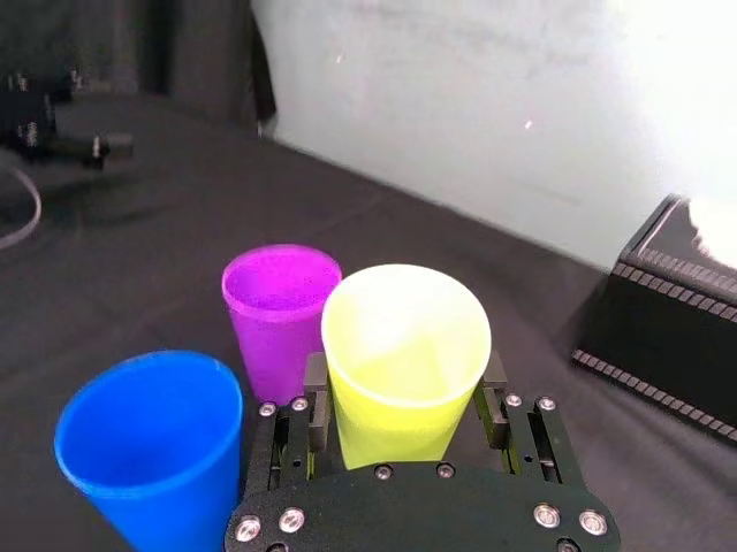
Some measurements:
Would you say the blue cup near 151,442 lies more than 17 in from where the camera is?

no

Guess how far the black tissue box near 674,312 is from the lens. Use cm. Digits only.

26.4

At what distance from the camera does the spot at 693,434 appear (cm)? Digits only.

28.2

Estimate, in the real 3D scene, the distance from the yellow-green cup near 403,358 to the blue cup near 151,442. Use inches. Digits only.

4.8

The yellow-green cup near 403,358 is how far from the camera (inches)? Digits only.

8.0

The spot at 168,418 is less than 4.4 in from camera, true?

no

